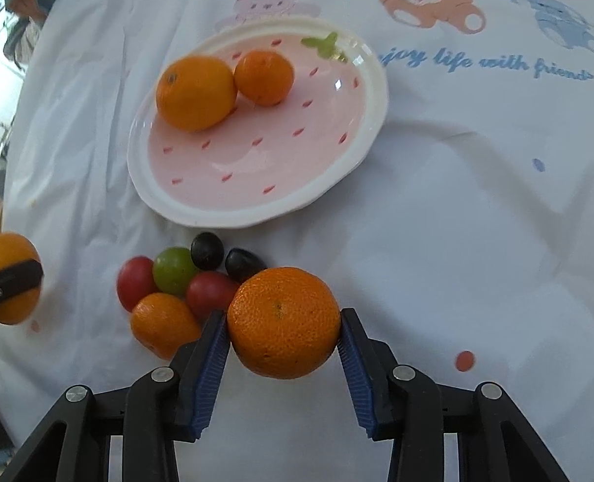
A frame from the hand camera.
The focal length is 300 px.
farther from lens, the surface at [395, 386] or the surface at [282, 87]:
The surface at [282, 87]
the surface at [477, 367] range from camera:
12.4 cm
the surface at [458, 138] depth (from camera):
16.4 cm
